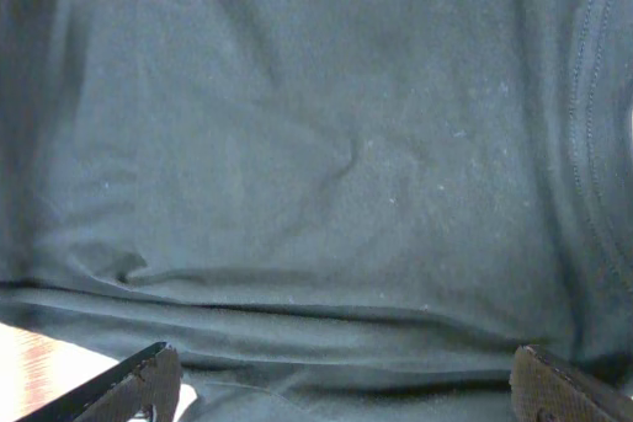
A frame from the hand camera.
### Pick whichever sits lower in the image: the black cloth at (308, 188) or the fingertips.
the fingertips

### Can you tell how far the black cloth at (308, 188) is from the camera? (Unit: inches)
9.9

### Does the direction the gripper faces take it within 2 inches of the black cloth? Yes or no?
yes

